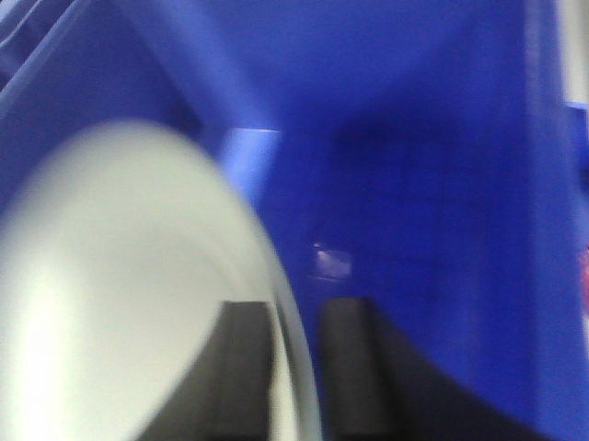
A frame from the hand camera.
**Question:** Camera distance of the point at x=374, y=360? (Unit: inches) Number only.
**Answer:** 3.4

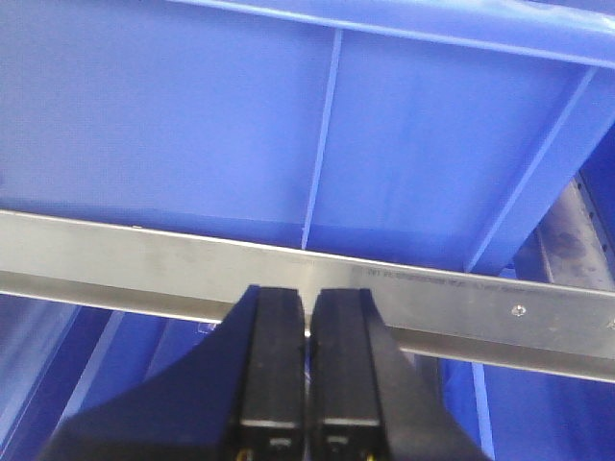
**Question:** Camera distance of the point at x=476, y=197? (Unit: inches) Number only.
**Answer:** 9.4

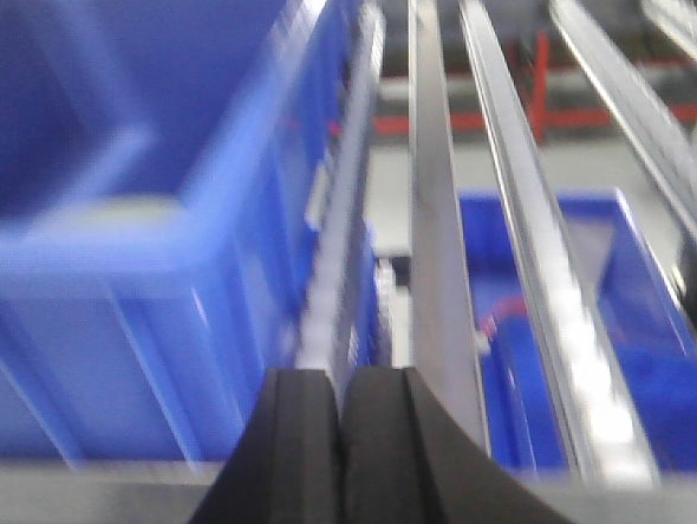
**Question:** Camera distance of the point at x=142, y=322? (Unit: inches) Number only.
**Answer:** 9.7

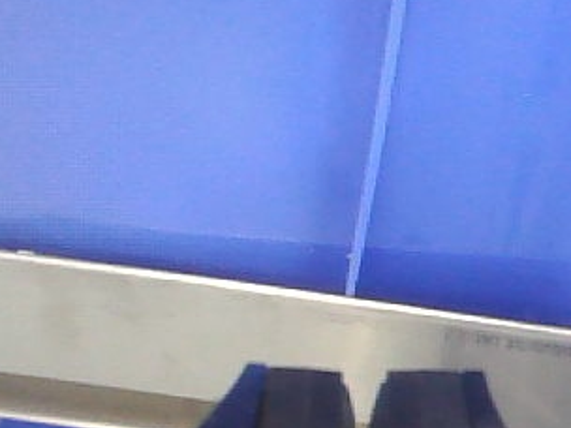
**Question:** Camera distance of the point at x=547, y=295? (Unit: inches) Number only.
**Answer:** 10.5

